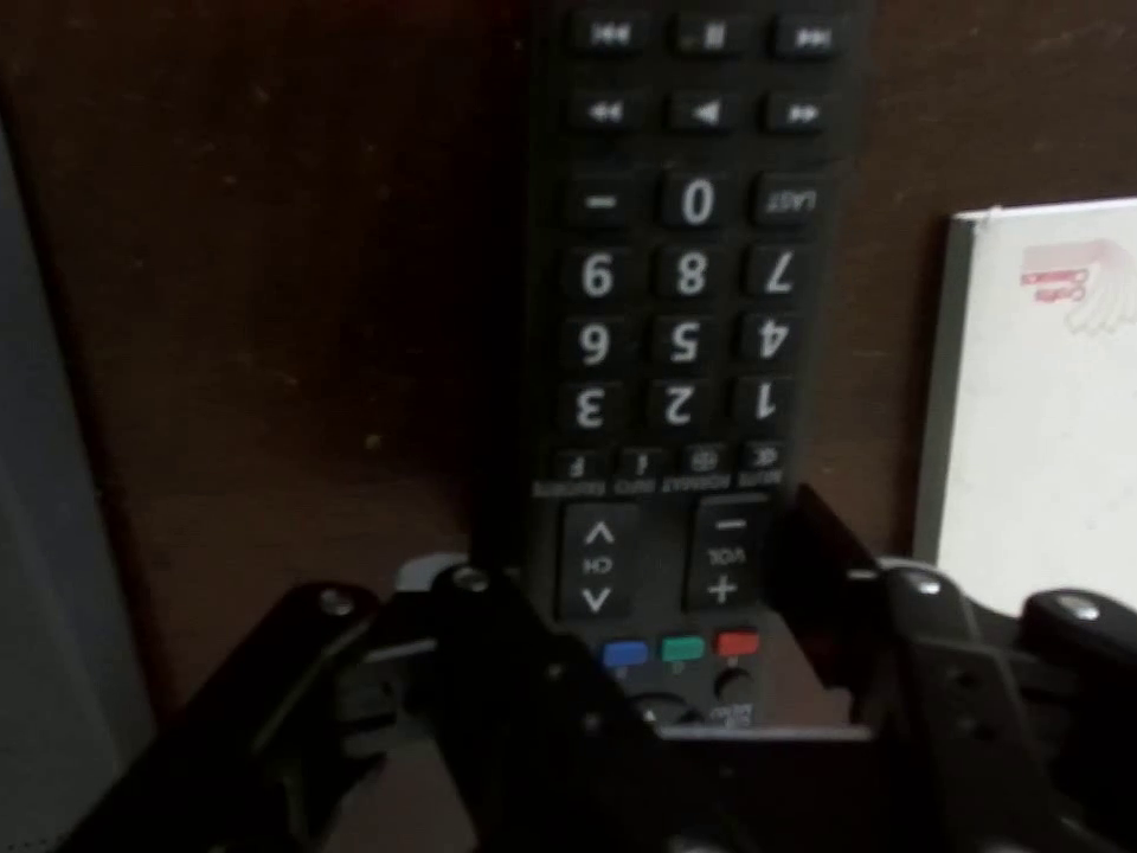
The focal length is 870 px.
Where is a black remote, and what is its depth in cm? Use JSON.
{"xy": [695, 93], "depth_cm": 12.2}
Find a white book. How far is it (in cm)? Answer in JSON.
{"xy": [1074, 469], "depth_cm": 18.5}
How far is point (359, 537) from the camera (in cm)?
17.5
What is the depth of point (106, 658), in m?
0.158
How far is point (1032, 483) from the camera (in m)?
0.185
